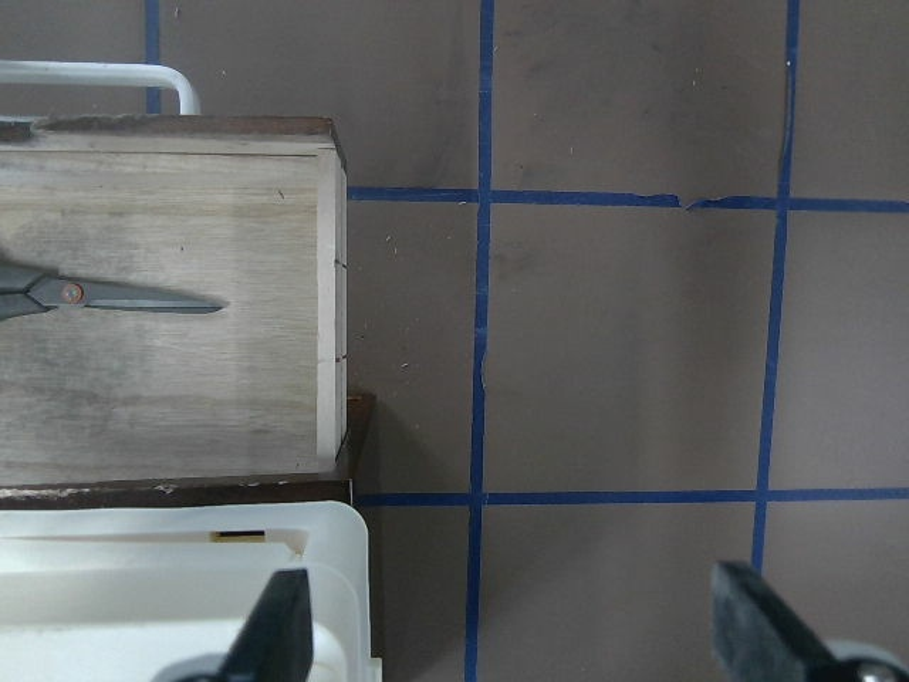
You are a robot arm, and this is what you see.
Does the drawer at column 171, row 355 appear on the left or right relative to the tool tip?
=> left
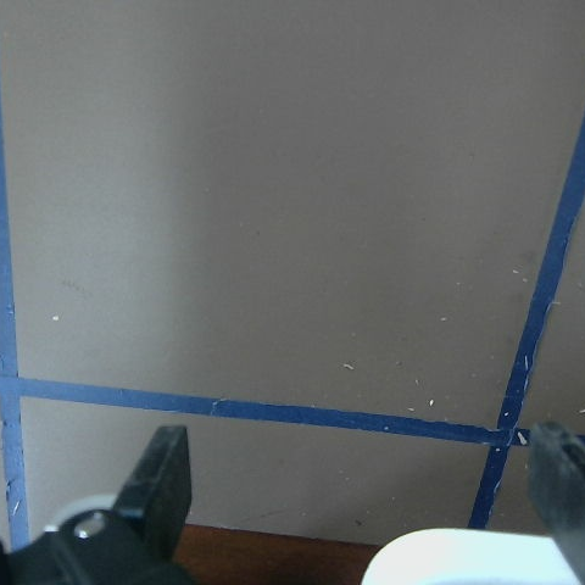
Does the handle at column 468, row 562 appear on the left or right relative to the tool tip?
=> right
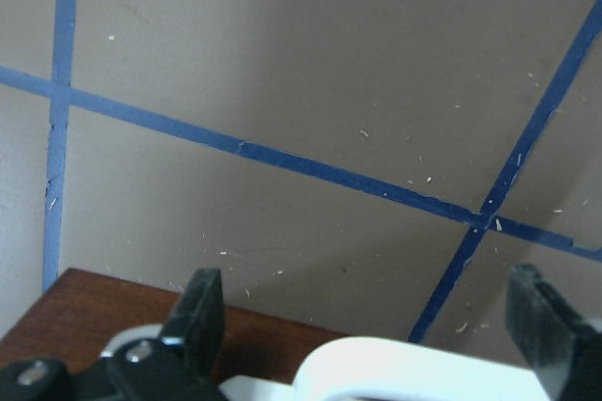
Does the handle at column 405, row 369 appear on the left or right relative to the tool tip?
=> right
